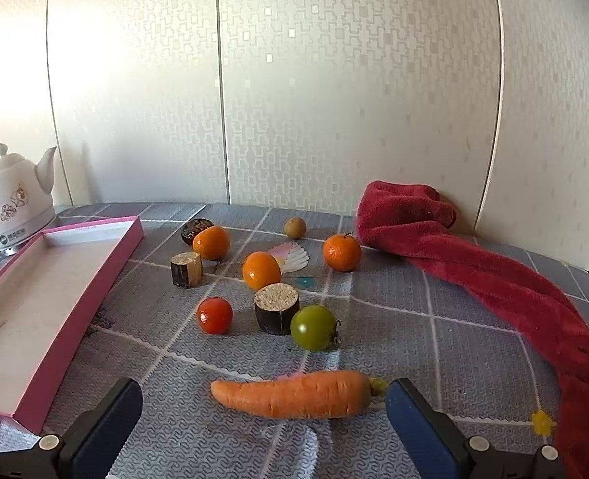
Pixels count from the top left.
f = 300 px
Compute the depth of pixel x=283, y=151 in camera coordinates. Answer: roughly 16.3 in
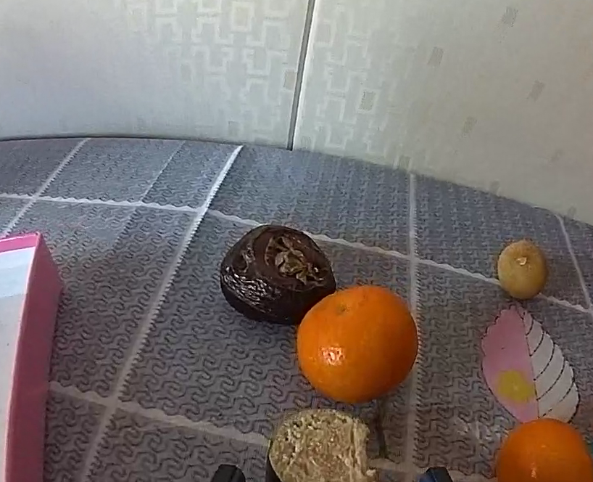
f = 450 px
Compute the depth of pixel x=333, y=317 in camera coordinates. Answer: roughly 5.3 in
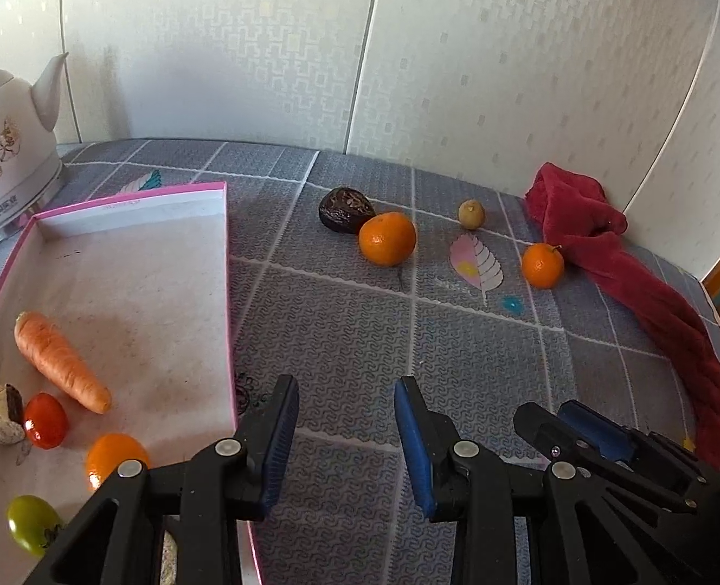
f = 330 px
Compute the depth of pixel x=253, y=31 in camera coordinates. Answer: roughly 9.4 in
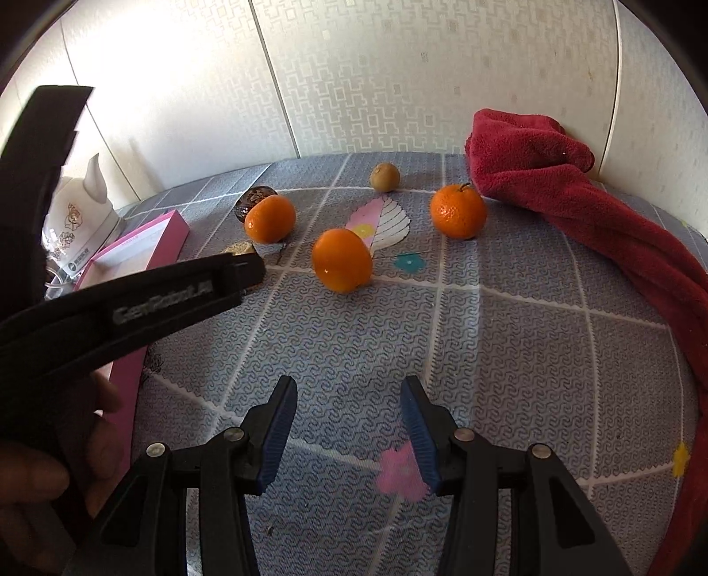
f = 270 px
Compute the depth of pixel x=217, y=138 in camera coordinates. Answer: roughly 11.4 in
